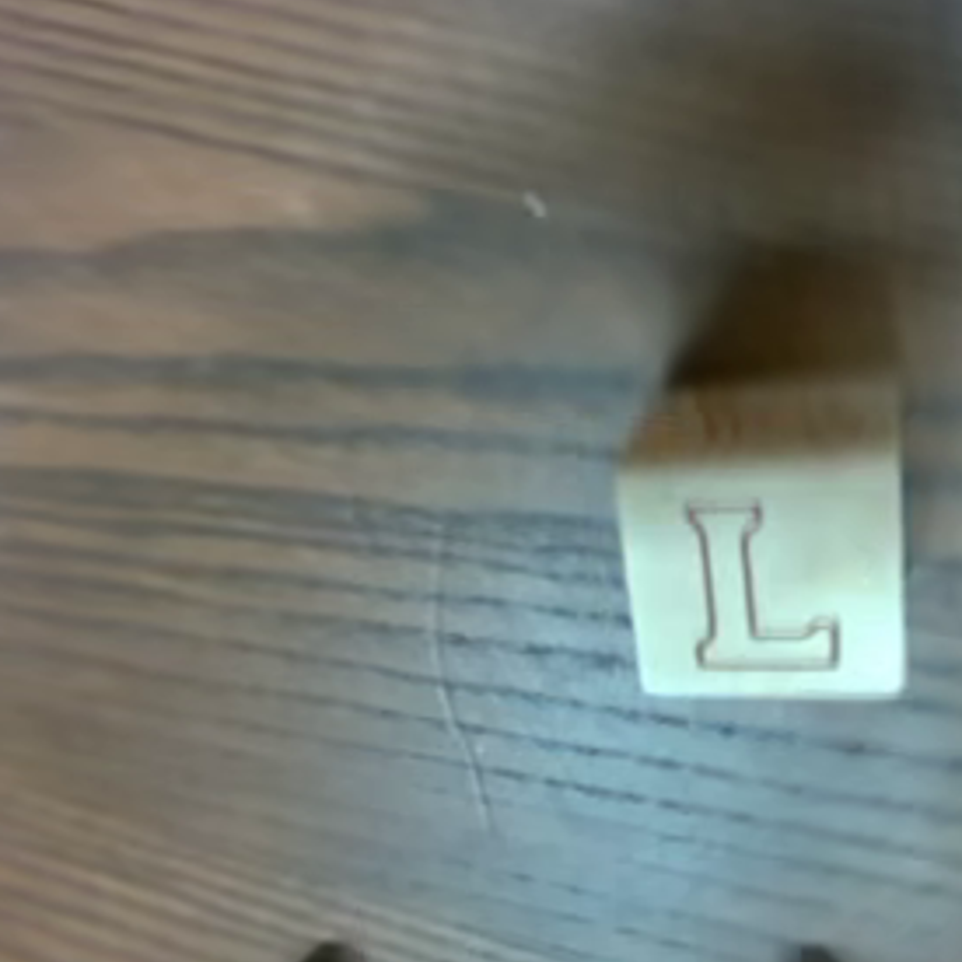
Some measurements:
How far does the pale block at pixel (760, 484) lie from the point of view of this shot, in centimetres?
11.8 centimetres from the camera.
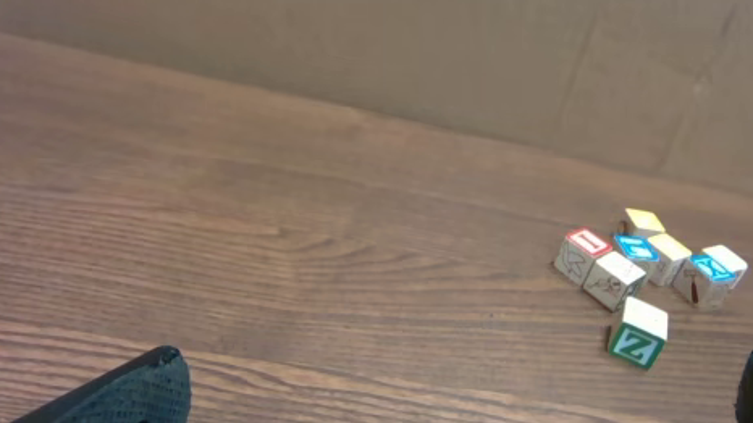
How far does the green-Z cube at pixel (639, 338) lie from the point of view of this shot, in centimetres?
34.5 centimetres from the camera.
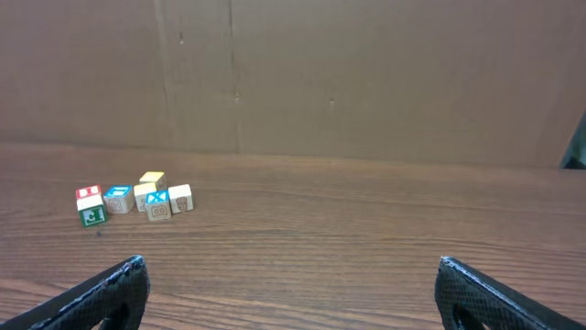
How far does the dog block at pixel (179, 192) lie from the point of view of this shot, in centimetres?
44.1 centimetres from the camera.
